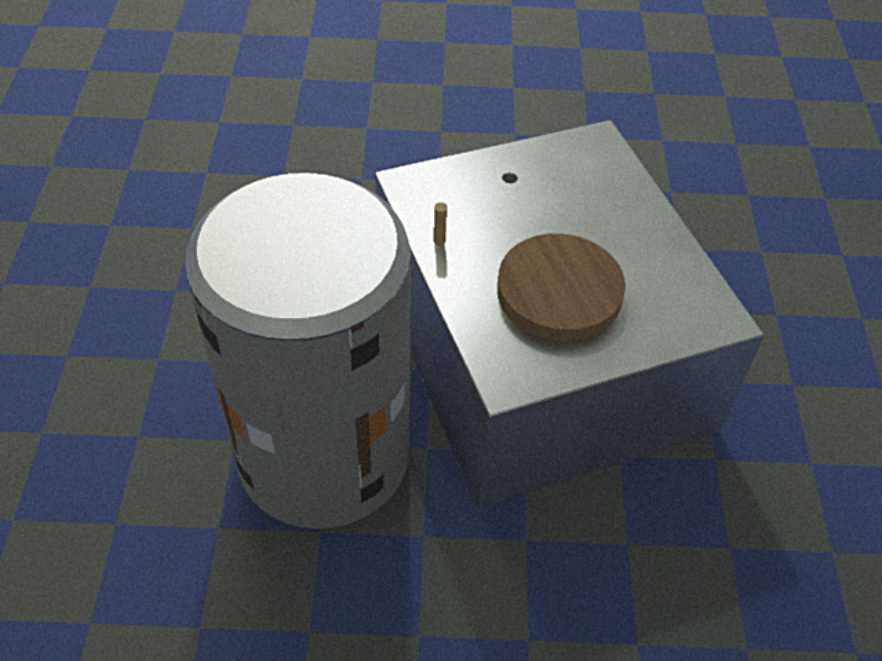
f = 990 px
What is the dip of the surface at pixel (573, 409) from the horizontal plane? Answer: 90 degrees
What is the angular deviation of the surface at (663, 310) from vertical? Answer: 90 degrees
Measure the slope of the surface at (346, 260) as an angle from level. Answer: 0 degrees
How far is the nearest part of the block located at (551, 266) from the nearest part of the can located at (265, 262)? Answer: 0.015 m
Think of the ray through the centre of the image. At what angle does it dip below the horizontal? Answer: 52 degrees
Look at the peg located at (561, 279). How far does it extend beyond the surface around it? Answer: 0.007 m
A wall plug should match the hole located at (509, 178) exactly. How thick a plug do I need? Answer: 0.007 m
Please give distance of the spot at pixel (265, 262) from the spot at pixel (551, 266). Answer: 0.115 m
